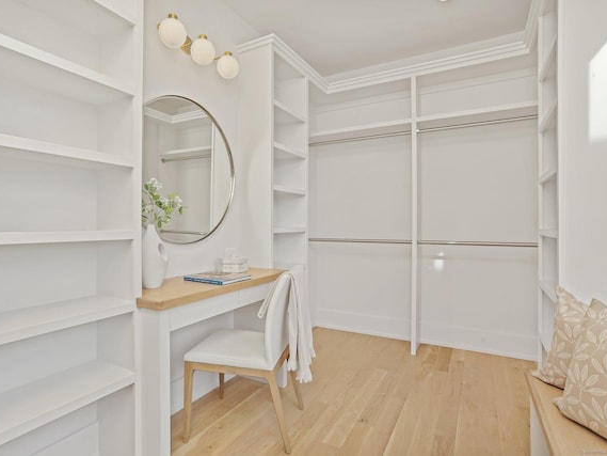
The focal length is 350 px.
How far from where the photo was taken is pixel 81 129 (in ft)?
4.98

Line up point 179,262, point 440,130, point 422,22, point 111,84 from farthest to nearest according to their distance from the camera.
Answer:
point 440,130 > point 422,22 > point 179,262 > point 111,84

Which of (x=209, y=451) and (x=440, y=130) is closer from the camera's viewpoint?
(x=209, y=451)

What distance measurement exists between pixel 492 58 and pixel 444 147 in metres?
0.76

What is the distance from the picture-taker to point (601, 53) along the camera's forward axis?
1.52 metres

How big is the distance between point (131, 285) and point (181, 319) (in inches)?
10.3

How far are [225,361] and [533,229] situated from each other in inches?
99.9

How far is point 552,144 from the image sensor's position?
2.09 m

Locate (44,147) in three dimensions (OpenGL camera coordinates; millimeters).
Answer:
(-886, 273, -1174)

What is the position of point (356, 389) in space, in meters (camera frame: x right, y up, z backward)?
(0.34, -1.04, -2.27)

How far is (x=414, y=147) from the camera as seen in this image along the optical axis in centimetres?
288

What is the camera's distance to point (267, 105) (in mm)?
2394

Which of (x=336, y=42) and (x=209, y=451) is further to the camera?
(x=336, y=42)

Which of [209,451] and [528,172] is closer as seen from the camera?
[209,451]

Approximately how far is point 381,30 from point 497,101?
1.13 meters

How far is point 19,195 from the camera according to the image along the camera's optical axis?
1.31 meters

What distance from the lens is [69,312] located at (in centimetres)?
130

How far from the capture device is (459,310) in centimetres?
309

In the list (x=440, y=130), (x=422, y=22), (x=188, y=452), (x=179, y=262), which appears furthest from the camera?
(x=440, y=130)

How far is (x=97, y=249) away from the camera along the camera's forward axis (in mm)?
1581

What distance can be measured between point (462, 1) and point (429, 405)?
8.30 ft

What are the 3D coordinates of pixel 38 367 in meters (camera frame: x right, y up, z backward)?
(-1.06, -0.56, -1.38)

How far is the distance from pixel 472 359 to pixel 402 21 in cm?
259
